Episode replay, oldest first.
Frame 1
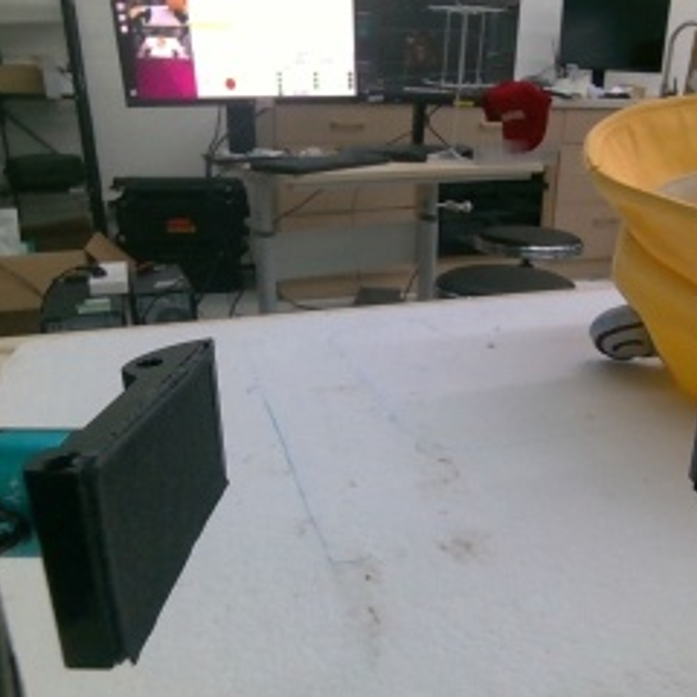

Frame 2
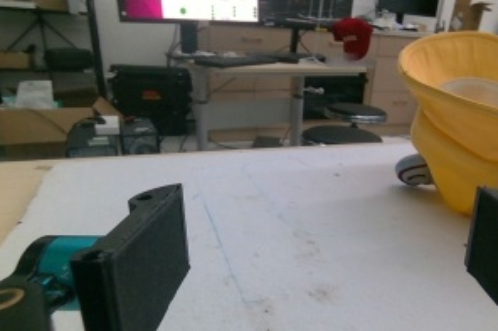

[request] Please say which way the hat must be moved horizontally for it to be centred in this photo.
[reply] Left
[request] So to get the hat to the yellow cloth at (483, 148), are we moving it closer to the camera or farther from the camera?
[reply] Closer
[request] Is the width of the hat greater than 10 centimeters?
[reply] Yes
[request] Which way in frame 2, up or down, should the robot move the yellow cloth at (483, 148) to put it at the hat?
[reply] Up
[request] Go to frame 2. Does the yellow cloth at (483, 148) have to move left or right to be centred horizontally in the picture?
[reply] Left
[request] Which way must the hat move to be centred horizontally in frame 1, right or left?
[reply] Left
